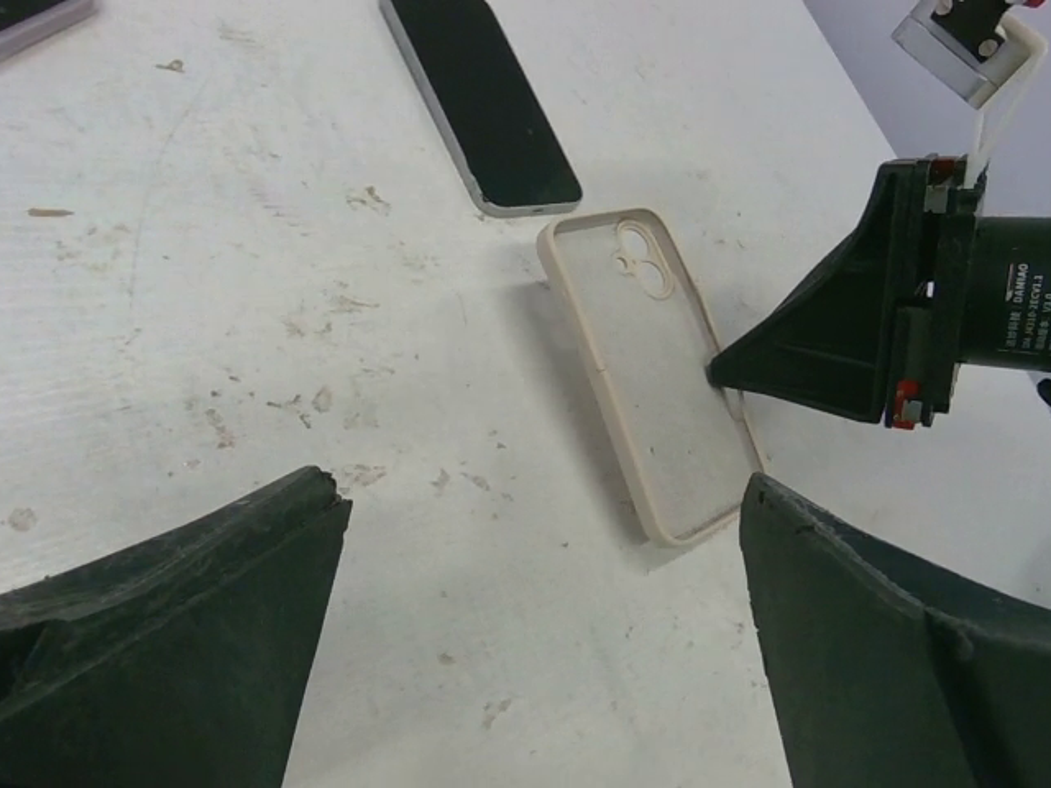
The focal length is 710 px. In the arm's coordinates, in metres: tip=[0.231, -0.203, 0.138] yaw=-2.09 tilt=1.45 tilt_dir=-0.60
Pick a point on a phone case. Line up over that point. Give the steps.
Phone case: at (613, 263)
Going straight down, the gripper lands at: (342, 615)
Offset right in the image ≈ 0.083 m
Offset up in the image ≈ 0.161 m
Image right, in the arm's axes = (cos(yaw), sin(yaw)) = (cos(-2.09), sin(-2.09)) = (-0.496, -0.868)
Image up, in the arm's axes = (-sin(yaw), cos(yaw)) = (0.868, -0.496)
Move = offset right · image right + offset up · image up = 0.083 · (-0.496, -0.868) + 0.161 · (0.868, -0.496) = (0.099, -0.152) m
New position = tip + move = (0.231, -0.203) + (0.099, -0.152) = (0.330, -0.355) m
Distance to move = √(0.099² + (-0.152)²) = 0.181 m
Lined up to begin with (within 0.02 m)? 0.181 ≥ 0.02, so no
